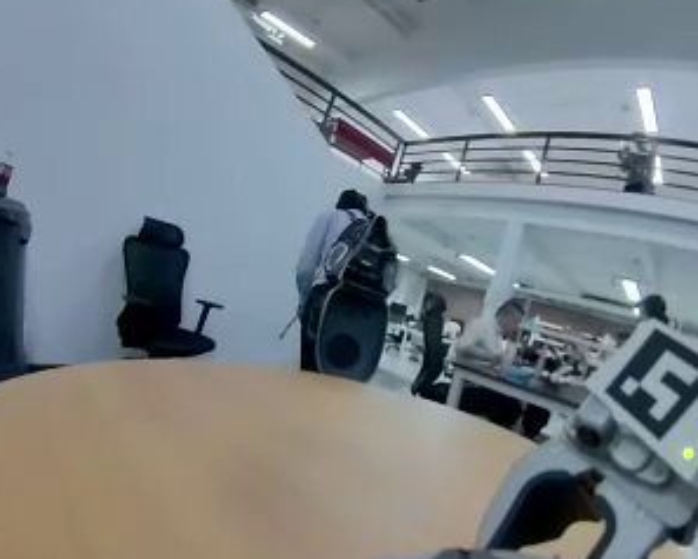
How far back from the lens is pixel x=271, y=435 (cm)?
44.9 cm
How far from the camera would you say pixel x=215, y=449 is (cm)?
38.1 cm
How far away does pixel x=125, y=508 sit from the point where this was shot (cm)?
24.0 cm
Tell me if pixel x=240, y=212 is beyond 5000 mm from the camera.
Nope
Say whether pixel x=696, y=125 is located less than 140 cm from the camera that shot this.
Nope
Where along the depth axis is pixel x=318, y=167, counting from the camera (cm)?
297.9 cm
